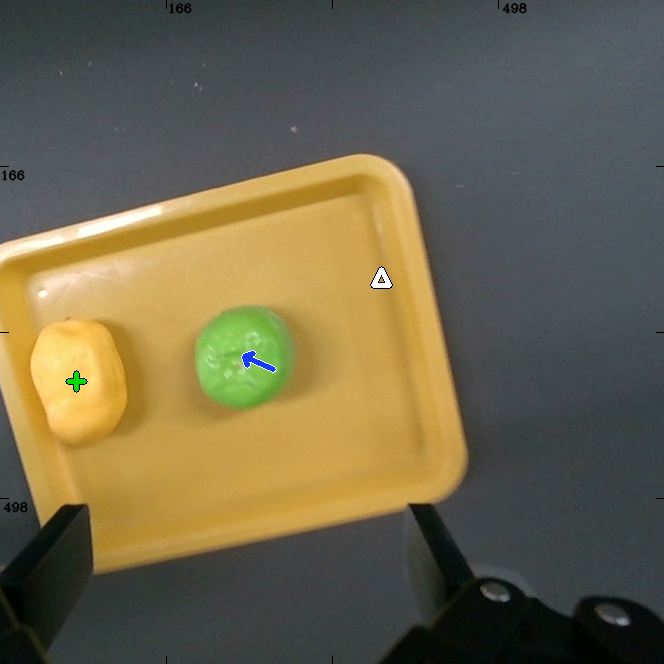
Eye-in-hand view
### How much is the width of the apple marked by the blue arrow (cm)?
~6.6 cm

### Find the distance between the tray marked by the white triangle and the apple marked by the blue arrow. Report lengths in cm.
~13.0 cm

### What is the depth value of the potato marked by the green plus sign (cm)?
~35.9 cm

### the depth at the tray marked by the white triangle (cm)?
~40.7 cm

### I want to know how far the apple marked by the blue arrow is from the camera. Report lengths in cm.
~34.9 cm

